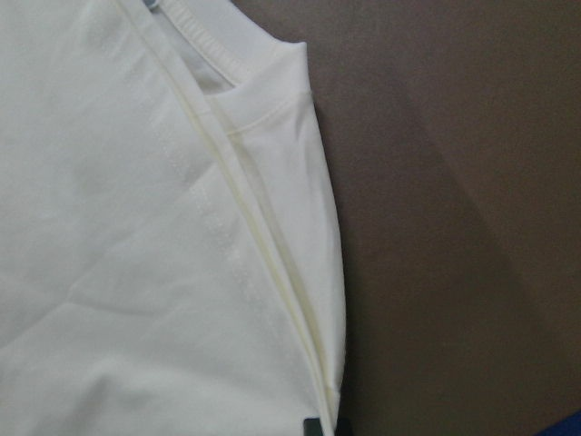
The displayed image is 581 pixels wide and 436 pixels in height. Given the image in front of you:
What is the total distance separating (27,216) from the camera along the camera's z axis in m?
0.225

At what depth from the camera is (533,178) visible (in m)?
0.190

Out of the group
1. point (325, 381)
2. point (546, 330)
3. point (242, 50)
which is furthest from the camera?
point (242, 50)

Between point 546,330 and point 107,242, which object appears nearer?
point 546,330

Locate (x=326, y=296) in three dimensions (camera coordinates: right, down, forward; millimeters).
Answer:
(15, 34, 180)

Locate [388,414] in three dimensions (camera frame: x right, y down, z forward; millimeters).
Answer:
(46, 93, 198)

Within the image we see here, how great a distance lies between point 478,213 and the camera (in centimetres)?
19.3

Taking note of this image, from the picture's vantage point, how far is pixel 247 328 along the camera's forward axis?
200 mm

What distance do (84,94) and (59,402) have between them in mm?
163

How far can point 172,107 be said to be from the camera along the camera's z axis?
21.2 cm

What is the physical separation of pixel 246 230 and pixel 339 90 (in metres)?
0.081

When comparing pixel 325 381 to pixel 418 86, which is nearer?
pixel 325 381

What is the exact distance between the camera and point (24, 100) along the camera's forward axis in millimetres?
226

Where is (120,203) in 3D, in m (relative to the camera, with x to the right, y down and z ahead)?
(-0.089, -0.007, 0.218)

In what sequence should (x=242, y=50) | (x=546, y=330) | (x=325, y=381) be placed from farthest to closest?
(x=242, y=50)
(x=546, y=330)
(x=325, y=381)

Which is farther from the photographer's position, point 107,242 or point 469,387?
point 107,242

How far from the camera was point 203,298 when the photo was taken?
209mm

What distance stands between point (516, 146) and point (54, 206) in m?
0.232

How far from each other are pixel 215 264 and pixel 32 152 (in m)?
0.119

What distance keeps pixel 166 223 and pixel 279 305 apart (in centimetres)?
7.3

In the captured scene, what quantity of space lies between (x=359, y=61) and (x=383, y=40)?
0.015 meters

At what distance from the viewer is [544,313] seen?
188mm

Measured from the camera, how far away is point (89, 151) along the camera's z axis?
221mm
